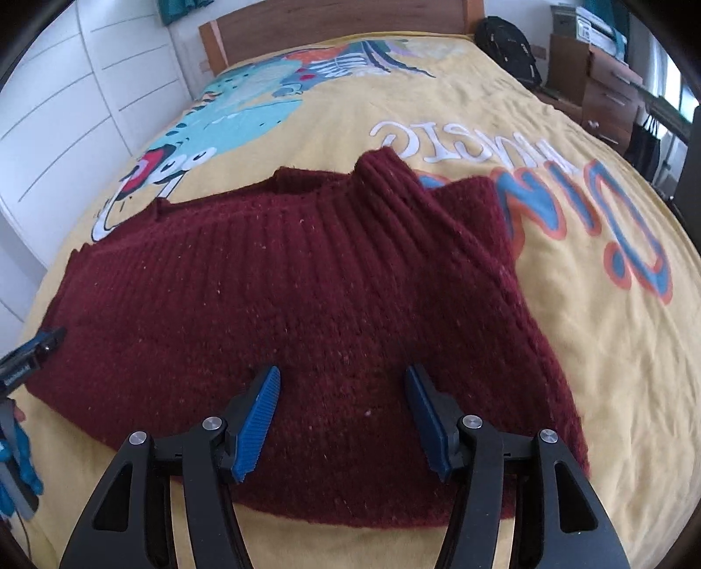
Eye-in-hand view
Q: Quick one: depth of the spot at pixel column 466, row 307, in m? Reply in plain English.
A: 0.114 metres.
Q: Quick one: depth of the spot at pixel column 478, row 454, in m? Reply in plain English.
A: 0.058 metres.
Q: Quick one: depth of the spot at pixel column 544, row 416, in m? Reply in plain English.
A: 0.083 metres.
Q: Quick one: depth of the spot at pixel column 119, row 293, in m? Reply in plain English.
A: 0.154 metres.
Q: Quick one: depth of the spot at pixel column 256, row 105, in m? Reply in plain English.
A: 0.519 metres.
Q: Quick one: depth of the spot at pixel column 350, row 278, in m? Reply in plain English.
A: 0.137 metres.
